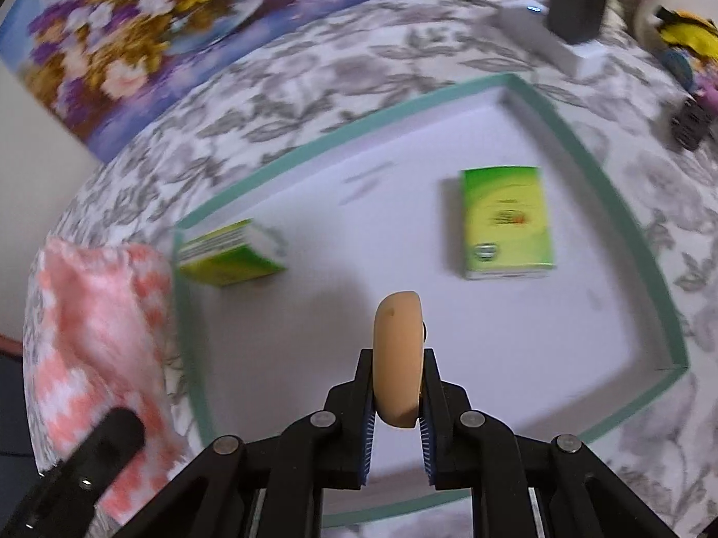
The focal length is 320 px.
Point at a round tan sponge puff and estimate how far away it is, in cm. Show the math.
Position in the image: (398, 355)
Endpoints: (372, 358), (423, 361)
Size in the image = √((423 - 372)² + (361 - 358)²) = 51 px
Physical size ≈ 1.6 cm
Distance = focal length × physical size / size in the image = 320 × 1.6 / 51 = 10.0 cm
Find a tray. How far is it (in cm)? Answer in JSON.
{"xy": [614, 200], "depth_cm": 15.4}
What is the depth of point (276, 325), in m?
0.20
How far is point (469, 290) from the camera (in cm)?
18.2
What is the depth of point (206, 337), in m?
0.21
